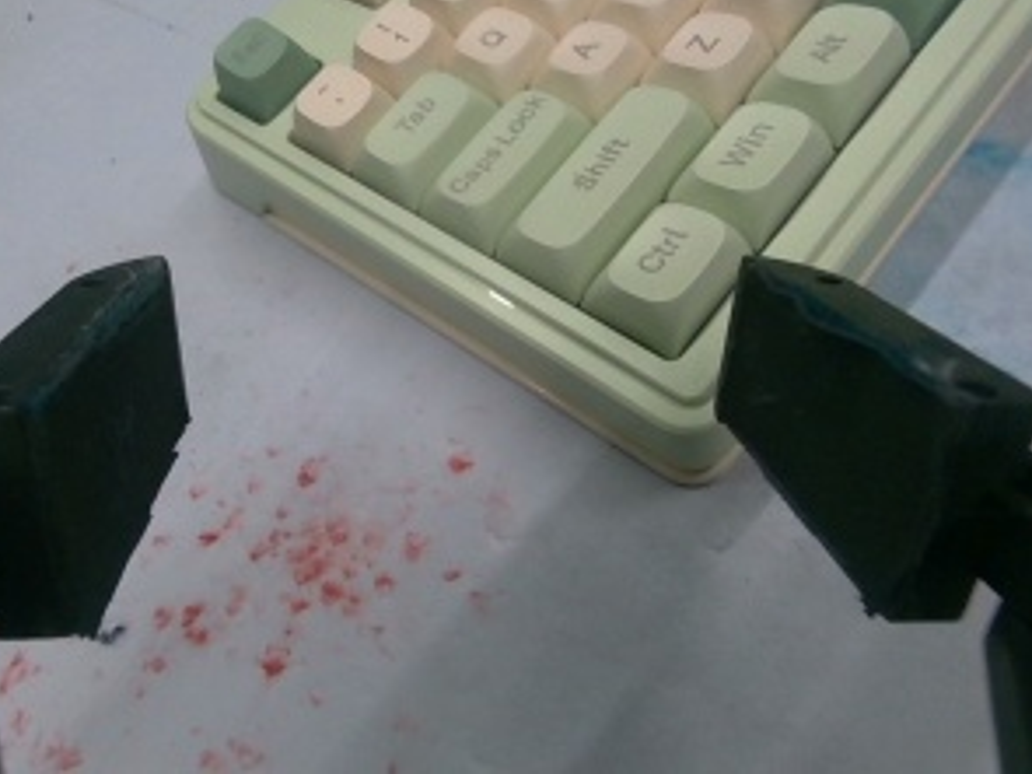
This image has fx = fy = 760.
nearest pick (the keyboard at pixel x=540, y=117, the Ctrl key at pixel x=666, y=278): The Ctrl key
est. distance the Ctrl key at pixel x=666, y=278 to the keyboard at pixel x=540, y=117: 4 centimetres
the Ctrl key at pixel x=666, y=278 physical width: 2 centimetres
